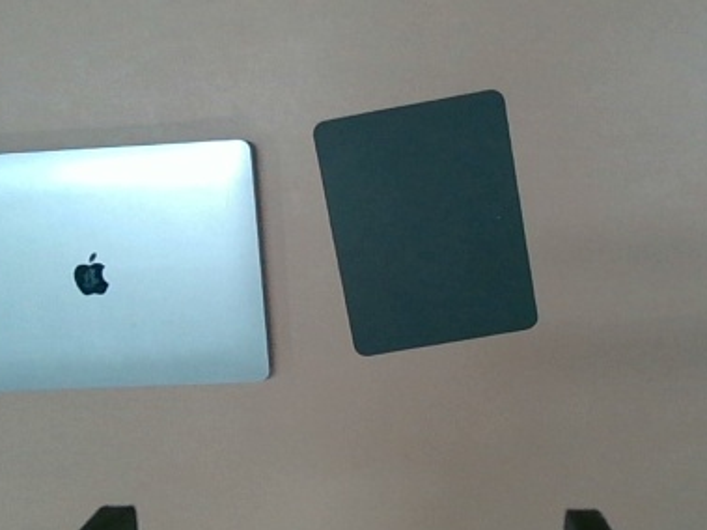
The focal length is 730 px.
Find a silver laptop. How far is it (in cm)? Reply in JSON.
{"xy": [81, 269], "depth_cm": 63.3}
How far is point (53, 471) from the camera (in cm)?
67.2
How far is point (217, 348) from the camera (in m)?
0.641
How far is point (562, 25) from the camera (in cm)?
59.9
